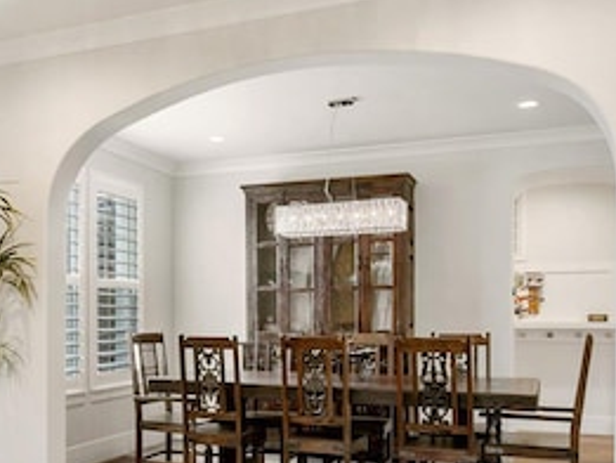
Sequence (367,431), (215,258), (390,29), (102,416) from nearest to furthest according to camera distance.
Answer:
(390,29) → (367,431) → (102,416) → (215,258)

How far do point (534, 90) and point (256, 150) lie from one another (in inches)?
99.6

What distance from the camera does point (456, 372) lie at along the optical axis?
15.1ft

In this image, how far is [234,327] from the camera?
25.1 ft

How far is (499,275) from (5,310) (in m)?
4.64

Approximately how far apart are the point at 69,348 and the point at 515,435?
134 inches

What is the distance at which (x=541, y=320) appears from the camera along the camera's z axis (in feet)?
28.0

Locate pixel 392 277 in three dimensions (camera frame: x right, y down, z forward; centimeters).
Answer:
(69, 43, 699)

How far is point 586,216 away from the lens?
28.4 feet

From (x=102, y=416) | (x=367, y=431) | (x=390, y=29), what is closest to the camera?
(x=390, y=29)

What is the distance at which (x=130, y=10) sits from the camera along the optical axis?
391cm

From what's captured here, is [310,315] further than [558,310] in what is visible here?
No

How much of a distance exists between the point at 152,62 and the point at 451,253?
4.14 metres

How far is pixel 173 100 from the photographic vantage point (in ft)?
13.6

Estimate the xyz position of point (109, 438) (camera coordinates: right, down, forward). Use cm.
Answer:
(-173, 181, 640)

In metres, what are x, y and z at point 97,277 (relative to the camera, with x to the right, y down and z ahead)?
(-1.83, 0.40, 6.46)

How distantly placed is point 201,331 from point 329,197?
1883mm

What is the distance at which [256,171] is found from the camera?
781 cm

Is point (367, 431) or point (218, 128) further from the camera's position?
point (218, 128)

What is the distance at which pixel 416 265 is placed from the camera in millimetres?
7463

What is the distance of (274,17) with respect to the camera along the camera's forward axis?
3.83 m

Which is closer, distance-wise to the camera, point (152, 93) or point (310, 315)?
point (152, 93)

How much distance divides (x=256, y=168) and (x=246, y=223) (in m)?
0.57
